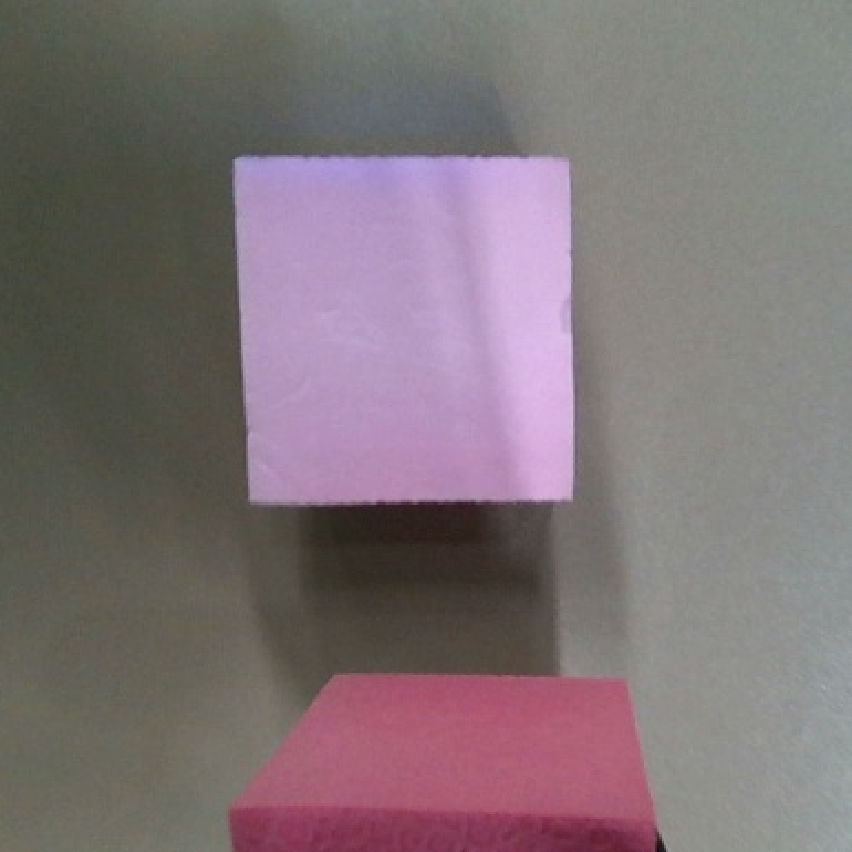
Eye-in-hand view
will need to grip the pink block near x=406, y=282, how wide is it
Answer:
Roughly 6.0 centimetres.
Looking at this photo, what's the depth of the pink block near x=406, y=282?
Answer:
Roughly 15.4 centimetres.
